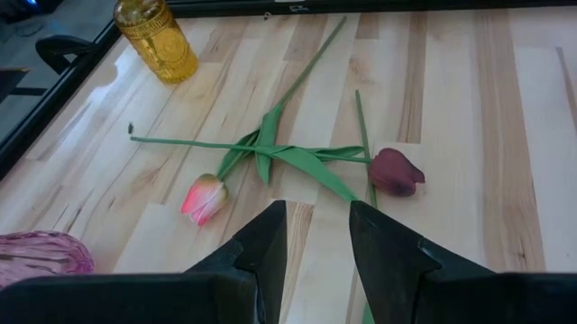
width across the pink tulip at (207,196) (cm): 4
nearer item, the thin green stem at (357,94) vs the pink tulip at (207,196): pink tulip
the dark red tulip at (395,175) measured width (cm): 4
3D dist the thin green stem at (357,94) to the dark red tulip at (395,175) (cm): 13
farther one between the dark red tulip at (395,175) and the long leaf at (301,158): long leaf
